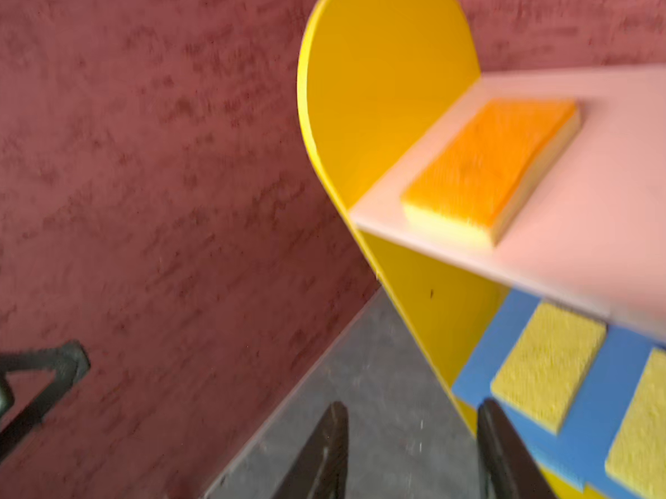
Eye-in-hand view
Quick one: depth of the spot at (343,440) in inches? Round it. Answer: 4 inches
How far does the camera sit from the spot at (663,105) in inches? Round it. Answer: 8 inches
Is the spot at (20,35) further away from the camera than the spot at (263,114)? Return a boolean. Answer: False
